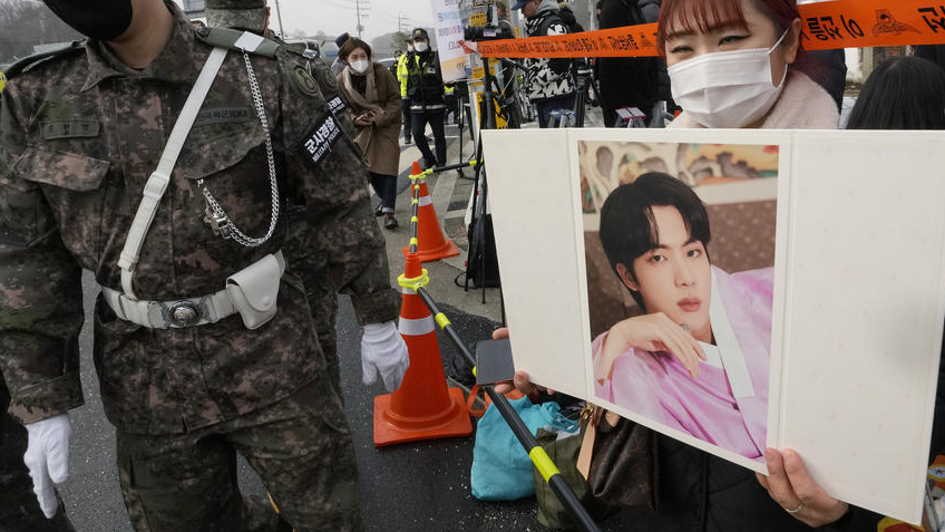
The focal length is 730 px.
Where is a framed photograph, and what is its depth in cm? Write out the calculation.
Location: (737, 289)
Edges: (489, 205), (937, 352)
Size in the image = sqrt((937 - 489)^2 + (352 - 205)^2) = 472 px
Physical size ≈ 62.3 cm
Distance = focal length * physical size / size in the image = 730 * 62.3 / 472 = 96.4 cm
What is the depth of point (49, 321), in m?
1.596
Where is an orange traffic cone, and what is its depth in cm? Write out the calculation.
Location: (419, 380)
Edges: (408, 249), (421, 438)
Size in the image = sqrt((421 - 408)^2 + (438 - 249)^2) = 189 px
Physical size ≈ 69.6 cm
Distance = focal length * physical size / size in the image = 730 * 69.6 / 189 = 268.8 cm
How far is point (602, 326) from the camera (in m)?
1.107
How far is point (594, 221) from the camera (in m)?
1.078
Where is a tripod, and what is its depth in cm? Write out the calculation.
Location: (483, 196)
Edges: (480, 301), (489, 65)
Size in the image = sqrt((489 - 480)^2 + (301 - 65)^2) = 236 px
Physical size ≈ 117.6 cm
Distance = focal length * physical size / size in the image = 730 * 117.6 / 236 = 363.8 cm
